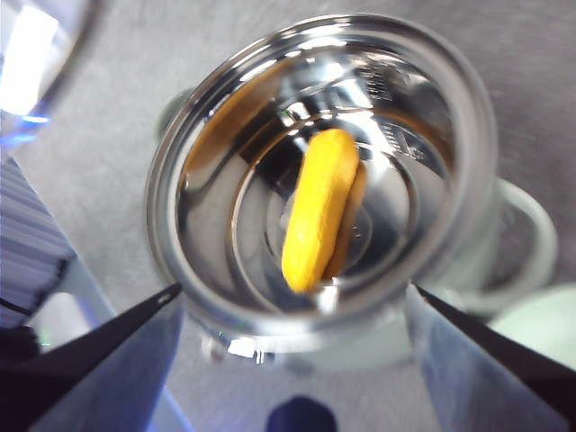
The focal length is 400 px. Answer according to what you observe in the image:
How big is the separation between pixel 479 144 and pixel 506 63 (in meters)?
0.225

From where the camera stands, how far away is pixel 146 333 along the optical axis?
9.7 centimetres

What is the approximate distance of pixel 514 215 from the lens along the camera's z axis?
0.332 meters

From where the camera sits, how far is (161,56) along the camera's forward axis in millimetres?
638

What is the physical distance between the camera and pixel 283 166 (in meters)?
0.384

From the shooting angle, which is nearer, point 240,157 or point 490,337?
point 490,337

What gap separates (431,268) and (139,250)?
0.373m

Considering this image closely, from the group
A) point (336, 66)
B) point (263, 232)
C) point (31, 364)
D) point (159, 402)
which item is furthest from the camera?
point (263, 232)

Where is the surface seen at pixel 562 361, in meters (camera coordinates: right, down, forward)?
(0.182, 0.100, 0.278)

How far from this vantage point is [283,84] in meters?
0.347

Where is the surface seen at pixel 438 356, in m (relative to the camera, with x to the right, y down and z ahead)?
(0.036, 0.035, 0.102)

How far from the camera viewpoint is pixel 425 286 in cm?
21.7

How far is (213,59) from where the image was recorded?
0.580 m

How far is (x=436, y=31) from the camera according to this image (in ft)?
1.445

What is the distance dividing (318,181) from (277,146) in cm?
9.3

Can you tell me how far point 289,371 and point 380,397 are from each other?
81mm

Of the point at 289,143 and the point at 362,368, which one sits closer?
the point at 362,368
